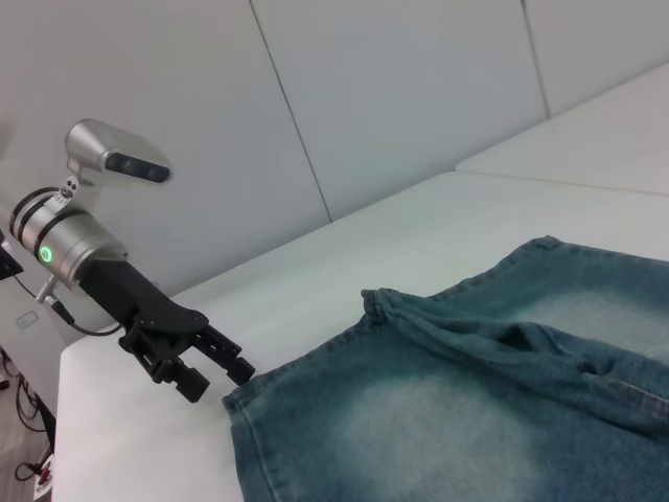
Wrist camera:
### Judging from the image, how far is the surface at (551, 416) from the surface at (213, 473)?
That's roughly 23.2 centimetres.

### Could you check if the surface at (527, 482) is closer to the camera than 40 centimetres?
yes

### Give the depth of the white panelled wall seen at (397, 94) relative to the camera. If it isn't there, say "not visible".
The camera is 91.4 centimetres from the white panelled wall seen at (397, 94).

